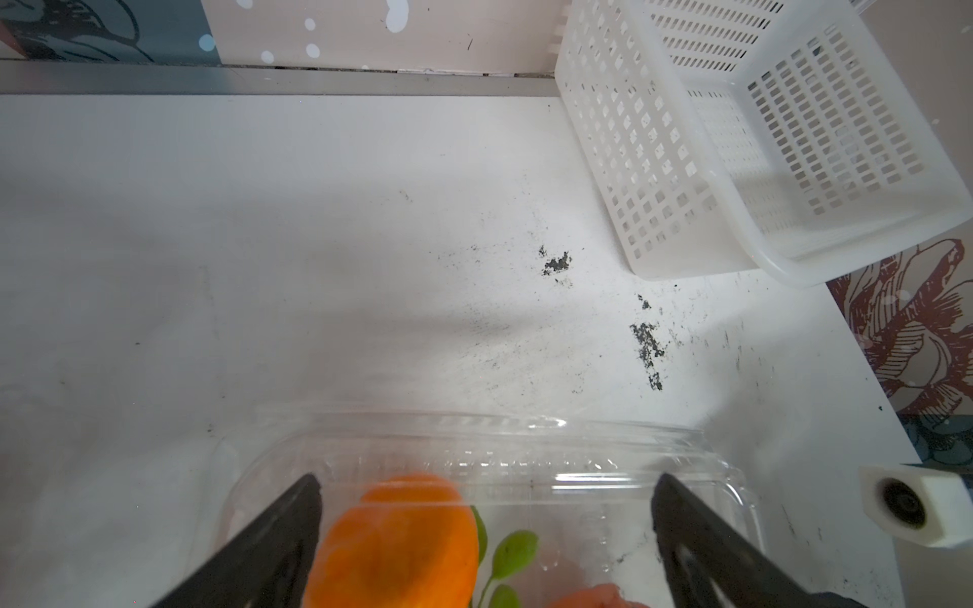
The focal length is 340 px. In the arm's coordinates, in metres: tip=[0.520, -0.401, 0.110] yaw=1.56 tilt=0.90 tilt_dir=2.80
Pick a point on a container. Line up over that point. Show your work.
Container: pixel (555, 478)
Going straight down, the gripper lands at: (415, 466)
Gap right in the picture ≈ 0.083 m
Gap up in the picture ≈ -0.008 m
Picture right, in the arm's axes = (cos(yaw), sin(yaw)) = (cos(1.56), sin(1.56)) = (0.011, 1.000)
Picture up, in the arm's axes = (-sin(yaw), cos(yaw)) = (-1.000, 0.011)
Move = gap right · picture right + gap up · picture up = 0.083 · (0.011, 1.000) + (-0.008) · (-1.000, 0.011) = (0.009, 0.083) m
New position = tip + move = (0.520, -0.401) + (0.009, 0.083) = (0.529, -0.318) m
Distance to move = √(0.009² + 0.083²) = 0.083 m
Already lined up (within 0.02 m)? 0.083 ≥ 0.02, so no
